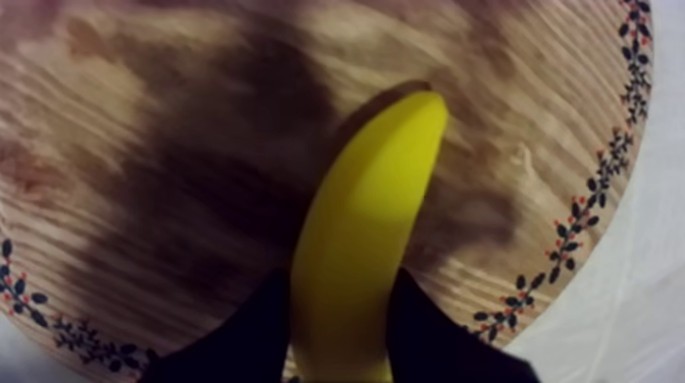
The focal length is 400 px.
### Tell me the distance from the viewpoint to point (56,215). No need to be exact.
4 in

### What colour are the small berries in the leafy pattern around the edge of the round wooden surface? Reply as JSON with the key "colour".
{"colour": "red"}

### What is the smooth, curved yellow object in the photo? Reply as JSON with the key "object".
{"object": "banana"}

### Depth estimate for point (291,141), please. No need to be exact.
5 in

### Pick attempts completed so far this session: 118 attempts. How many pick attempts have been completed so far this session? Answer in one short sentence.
118 pick attempts have been completed so far.

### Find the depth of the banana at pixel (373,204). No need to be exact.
4 in

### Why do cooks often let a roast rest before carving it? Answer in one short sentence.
Resting helps the meat keep more of its juices when it is cut.

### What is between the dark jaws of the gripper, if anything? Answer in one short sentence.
A banana is between the gripper's jaws.

